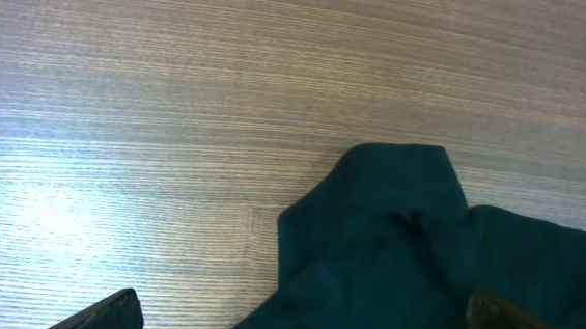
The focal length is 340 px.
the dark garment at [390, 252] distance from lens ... 244mm
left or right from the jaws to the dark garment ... Right
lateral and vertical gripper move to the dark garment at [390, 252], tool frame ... 61mm to the right, 78mm down
